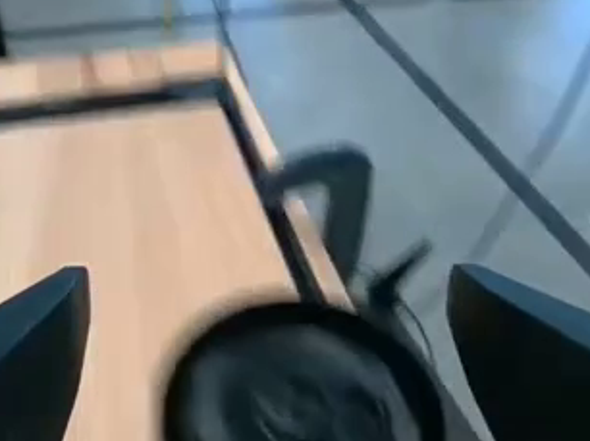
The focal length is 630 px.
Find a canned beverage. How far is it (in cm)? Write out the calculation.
Pixel: (301, 401)
Edges: (162, 413), (440, 413)
Span in pixels = 440 - 162 = 278 px
Real span ≈ 5.4 cm
Depth = focal length · real span / span in pixels = 630 · 5.4 / 278 = 12.2 cm
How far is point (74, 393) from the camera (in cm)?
9.8
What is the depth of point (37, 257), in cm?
36.4
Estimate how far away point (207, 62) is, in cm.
62.3
